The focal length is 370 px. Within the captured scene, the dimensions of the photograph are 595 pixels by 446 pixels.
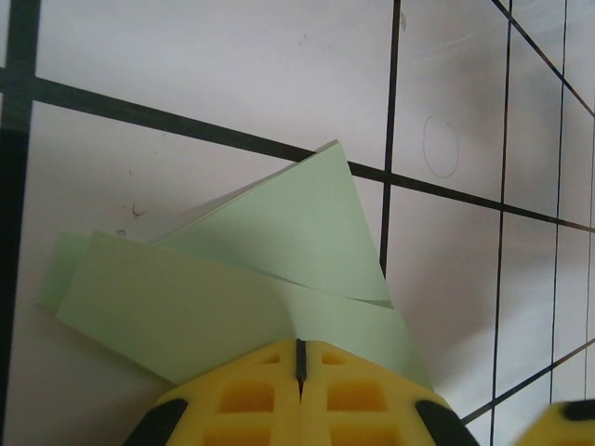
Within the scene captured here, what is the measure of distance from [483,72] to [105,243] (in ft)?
0.587

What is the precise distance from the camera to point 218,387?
2.72 inches

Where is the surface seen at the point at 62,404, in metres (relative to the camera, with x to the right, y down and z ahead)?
(-0.041, 0.031, 0.063)

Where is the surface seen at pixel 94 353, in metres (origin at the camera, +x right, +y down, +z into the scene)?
(-0.037, 0.023, 0.066)

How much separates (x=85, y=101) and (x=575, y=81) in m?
0.343

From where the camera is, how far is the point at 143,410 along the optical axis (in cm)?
7.2

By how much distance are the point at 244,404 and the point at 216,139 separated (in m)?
0.056

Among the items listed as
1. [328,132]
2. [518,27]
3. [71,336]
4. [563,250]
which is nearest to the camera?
[71,336]

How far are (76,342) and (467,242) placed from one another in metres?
0.152

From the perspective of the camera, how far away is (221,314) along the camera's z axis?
8.2 centimetres

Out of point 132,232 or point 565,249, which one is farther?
point 565,249

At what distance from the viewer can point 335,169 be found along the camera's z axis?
0.107 m

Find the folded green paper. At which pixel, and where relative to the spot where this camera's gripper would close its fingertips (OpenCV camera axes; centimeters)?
[280,233], offset (-0.5, -3.2, 0.0)

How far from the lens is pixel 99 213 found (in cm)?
6.7

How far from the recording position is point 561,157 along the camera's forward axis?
10.17 inches

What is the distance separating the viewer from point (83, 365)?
6.5cm

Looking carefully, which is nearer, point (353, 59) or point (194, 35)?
point (194, 35)

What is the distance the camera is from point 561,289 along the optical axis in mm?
264
